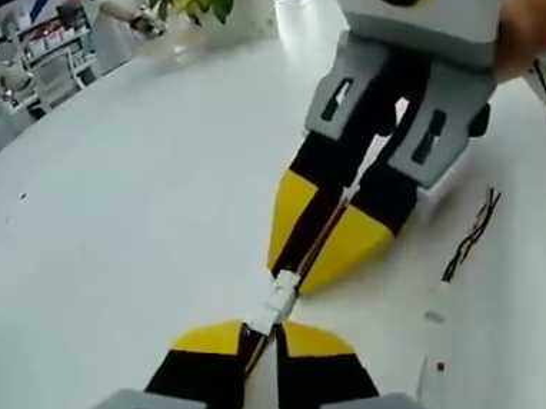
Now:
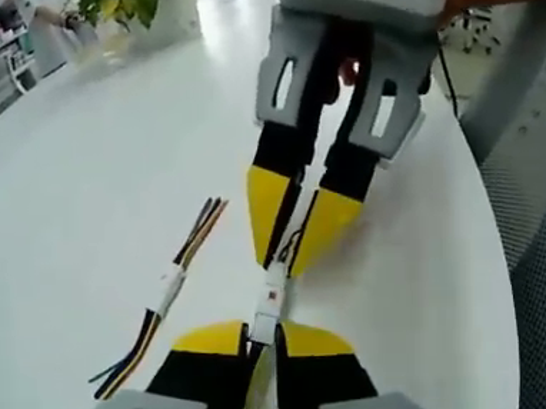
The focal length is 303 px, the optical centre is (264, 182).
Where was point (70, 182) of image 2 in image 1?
[140, 169]
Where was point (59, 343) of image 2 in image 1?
[113, 359]
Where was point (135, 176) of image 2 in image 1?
[222, 166]
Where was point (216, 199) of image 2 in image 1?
hidden
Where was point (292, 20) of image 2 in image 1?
moved
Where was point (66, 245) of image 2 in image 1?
[132, 238]
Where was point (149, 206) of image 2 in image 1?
[244, 199]
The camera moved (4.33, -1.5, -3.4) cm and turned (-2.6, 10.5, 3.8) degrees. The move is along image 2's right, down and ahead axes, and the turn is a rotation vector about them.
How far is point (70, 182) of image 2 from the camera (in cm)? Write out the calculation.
Match in image 1: (140, 169)
Lens distortion: too large to triangulate
Estimated depth ~ 28.8 cm
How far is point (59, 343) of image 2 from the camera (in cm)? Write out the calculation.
Match in image 1: (113, 359)
Lens distortion: too large to triangulate
Estimated depth ~ 14.8 cm
